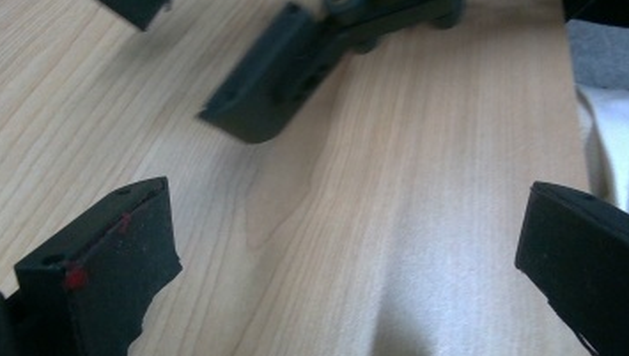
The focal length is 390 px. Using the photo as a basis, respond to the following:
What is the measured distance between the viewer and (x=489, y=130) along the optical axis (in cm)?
17.9

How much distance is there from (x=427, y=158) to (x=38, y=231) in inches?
6.00

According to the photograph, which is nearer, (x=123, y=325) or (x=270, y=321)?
(x=123, y=325)

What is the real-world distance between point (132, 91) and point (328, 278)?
0.400ft

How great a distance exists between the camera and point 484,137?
0.176m

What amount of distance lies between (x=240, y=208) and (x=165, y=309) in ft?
0.142

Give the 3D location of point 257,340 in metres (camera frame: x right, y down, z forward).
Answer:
(-0.018, 0.051, 0.119)

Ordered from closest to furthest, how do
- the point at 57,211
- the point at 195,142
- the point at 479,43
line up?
the point at 57,211
the point at 195,142
the point at 479,43

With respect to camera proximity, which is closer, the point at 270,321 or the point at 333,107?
the point at 270,321

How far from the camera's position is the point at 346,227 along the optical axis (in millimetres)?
145

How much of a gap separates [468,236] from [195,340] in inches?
4.09

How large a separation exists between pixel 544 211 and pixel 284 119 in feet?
0.235

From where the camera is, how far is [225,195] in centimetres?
14.8

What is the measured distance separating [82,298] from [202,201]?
3.41 inches

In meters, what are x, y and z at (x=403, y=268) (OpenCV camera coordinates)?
(0.032, 0.032, 0.137)

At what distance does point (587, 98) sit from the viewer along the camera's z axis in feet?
0.717

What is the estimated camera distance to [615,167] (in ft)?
0.580

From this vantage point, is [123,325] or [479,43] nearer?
[123,325]

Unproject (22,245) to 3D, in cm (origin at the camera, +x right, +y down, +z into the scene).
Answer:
(-10.1, 2.3, 13.0)

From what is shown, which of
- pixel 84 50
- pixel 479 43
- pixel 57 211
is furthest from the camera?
pixel 479 43

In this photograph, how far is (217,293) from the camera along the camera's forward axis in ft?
0.416

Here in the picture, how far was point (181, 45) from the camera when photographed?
7.62 inches

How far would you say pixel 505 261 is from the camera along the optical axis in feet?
0.466
